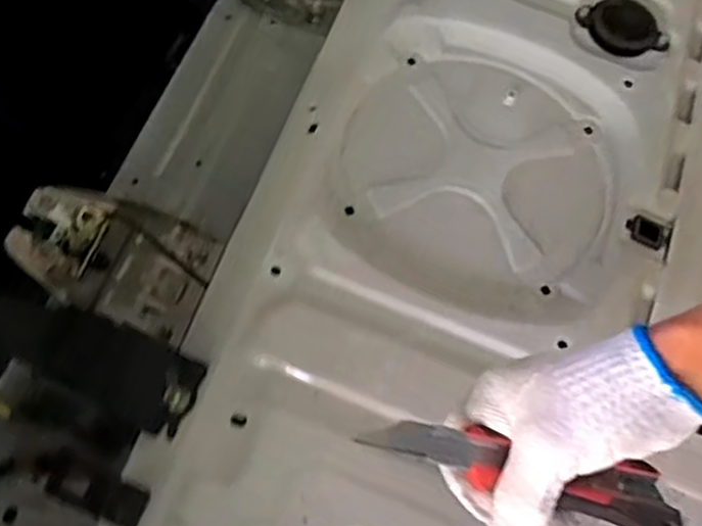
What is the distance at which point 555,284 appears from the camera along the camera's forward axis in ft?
2.041

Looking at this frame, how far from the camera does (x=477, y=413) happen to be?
1.384 feet

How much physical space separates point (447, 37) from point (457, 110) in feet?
0.238

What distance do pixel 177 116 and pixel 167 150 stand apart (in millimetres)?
41

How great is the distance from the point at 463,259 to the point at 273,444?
21.9cm

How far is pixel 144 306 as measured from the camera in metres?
0.647

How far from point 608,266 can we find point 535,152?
115mm

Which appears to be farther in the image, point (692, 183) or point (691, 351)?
point (692, 183)

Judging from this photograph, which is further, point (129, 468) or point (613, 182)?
point (613, 182)

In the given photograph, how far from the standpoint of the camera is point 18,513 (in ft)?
1.894

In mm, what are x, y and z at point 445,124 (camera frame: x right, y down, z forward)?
(79, -118, 666)

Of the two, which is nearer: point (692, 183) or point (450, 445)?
point (450, 445)

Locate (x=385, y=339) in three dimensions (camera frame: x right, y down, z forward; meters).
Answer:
(0.025, 0.056, 0.557)

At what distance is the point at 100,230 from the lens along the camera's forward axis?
646 mm

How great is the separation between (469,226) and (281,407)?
0.726ft

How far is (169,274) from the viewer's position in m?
0.667

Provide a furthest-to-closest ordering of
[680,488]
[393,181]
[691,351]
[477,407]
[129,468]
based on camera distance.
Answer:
[393,181], [680,488], [129,468], [477,407], [691,351]

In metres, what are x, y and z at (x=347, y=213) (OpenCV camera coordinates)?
(-0.003, -0.039, 0.608)

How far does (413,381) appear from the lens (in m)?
0.544

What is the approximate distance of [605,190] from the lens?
2.185ft

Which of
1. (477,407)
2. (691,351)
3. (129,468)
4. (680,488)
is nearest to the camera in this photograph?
(691,351)

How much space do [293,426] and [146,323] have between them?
0.198 meters

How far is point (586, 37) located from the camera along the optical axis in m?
0.715
